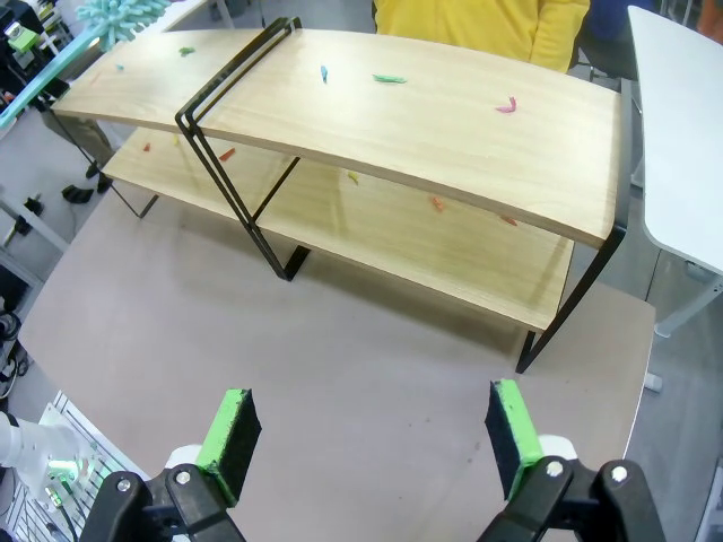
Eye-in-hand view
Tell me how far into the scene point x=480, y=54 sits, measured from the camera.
377 mm

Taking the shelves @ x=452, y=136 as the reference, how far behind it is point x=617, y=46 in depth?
1188 mm

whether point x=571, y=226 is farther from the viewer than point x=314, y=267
nope

